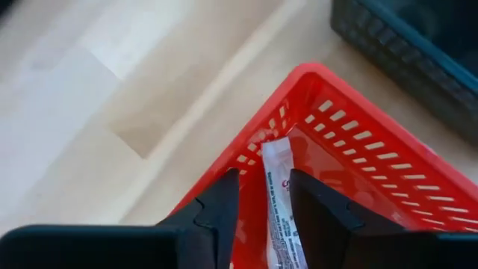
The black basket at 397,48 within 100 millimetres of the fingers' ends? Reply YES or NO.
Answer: YES
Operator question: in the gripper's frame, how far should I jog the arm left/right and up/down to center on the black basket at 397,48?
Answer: 61 millimetres right; 56 millimetres up
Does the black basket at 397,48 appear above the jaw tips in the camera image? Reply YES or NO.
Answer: YES
